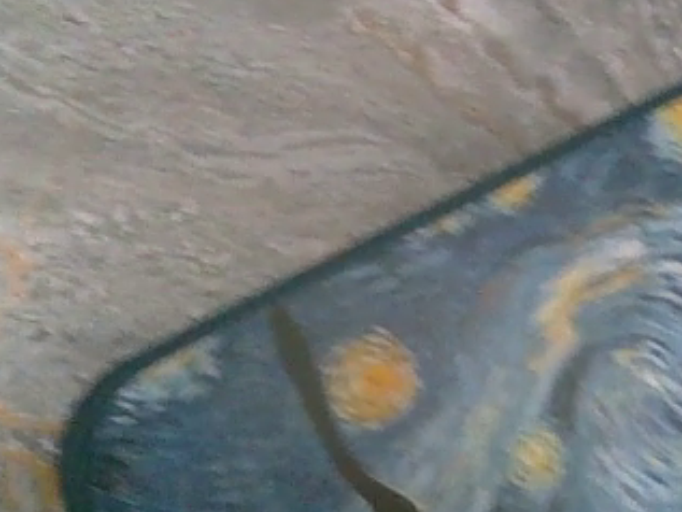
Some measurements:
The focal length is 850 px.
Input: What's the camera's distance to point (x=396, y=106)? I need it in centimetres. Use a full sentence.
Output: Point (x=396, y=106) is at a depth of 20.3 cm.
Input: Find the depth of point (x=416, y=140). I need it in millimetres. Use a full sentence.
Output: Measured from the camera, point (x=416, y=140) is 202 mm away.
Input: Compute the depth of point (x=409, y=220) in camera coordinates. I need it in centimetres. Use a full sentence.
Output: Point (x=409, y=220) sits 12.0 cm from the camera.
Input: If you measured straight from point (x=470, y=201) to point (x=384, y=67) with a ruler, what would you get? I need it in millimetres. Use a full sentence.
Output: The distance of point (x=470, y=201) from point (x=384, y=67) is about 89 mm.
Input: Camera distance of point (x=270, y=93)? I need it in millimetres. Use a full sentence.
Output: Along the camera's viewing axis, point (x=270, y=93) is 195 mm out.
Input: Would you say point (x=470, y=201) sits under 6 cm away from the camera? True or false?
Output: false
